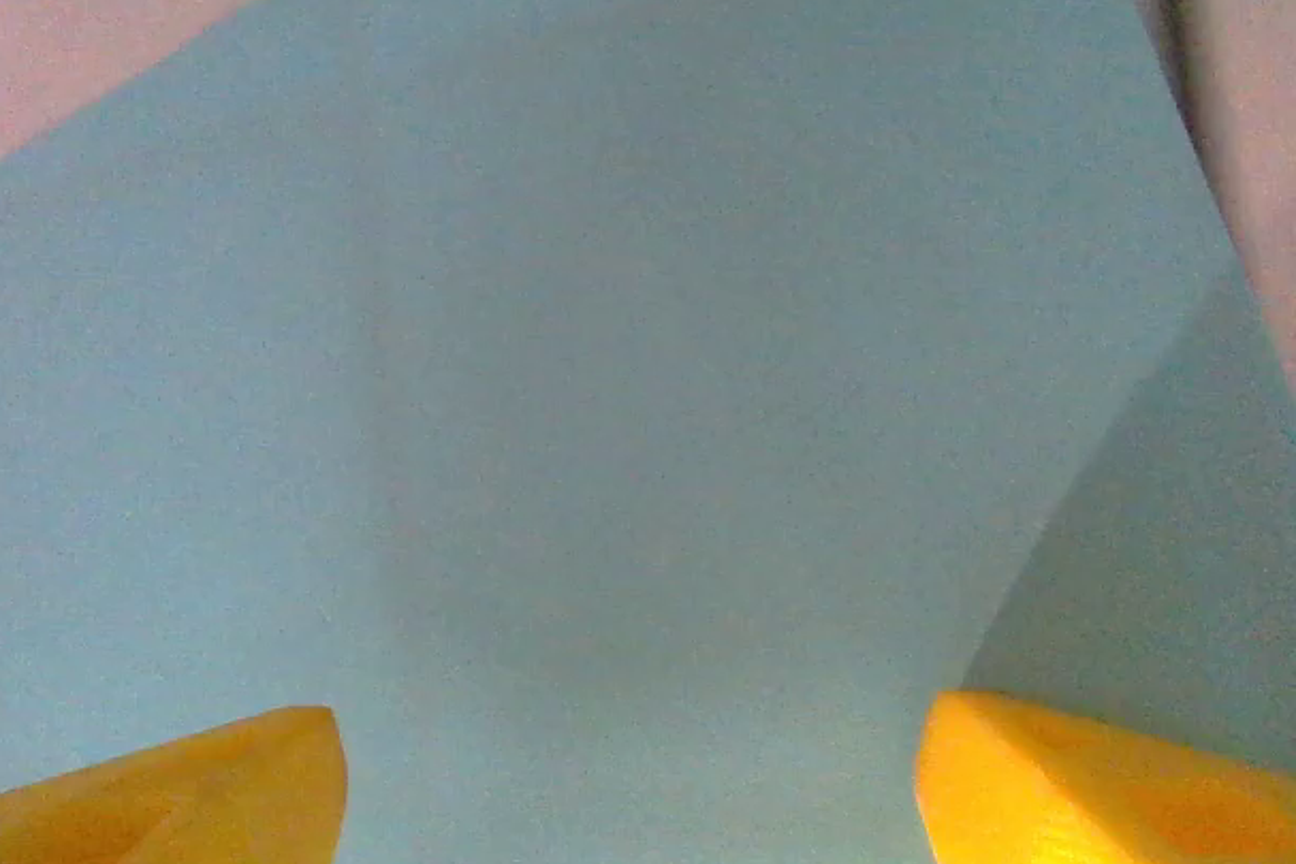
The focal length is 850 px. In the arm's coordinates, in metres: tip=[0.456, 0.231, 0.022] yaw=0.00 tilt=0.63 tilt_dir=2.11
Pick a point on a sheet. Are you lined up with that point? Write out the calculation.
Sheet: pixel (613, 387)
Where the gripper would land, going straight down: (659, 722)
Error right in the picture: about -0.005 m
Error up in the picture: about 0.042 m
Picture right, in the arm's axes = (cos(yaw), sin(yaw)) = (cos(0.00), sin(0.00)) = (1.000, 0.000)
Picture up, in the arm's axes = (-sin(yaw), cos(yaw)) = (0.000, 1.000)
Move = error right * picture right + error up * picture up = -0.005 * (1.000, 0.000) + 0.042 * (0.000, 1.000) = (-0.005, 0.042) m
New position = tip + move = (0.456, 0.231) + (-0.005, 0.042) = (0.451, 0.273) m
Distance to move = sqrt((-0.005)^2 + 0.042^2) = 0.042 m
Lined up (within 0.02 m)? 0.042 >= 0.02, so no
